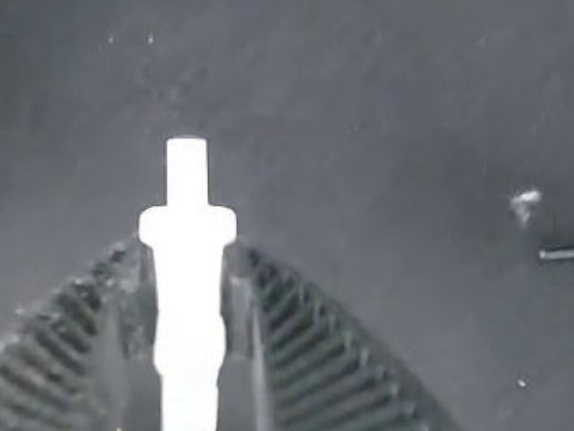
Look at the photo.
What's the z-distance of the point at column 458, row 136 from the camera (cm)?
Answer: Estimated at 24.3cm.
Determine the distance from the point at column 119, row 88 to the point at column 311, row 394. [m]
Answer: Roughly 0.151m in a straight line.
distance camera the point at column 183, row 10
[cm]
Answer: 21.8cm.
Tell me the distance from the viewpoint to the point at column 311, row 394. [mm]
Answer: Approximately 95mm.
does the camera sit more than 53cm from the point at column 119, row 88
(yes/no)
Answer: no
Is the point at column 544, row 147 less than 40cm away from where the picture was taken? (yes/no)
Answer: yes
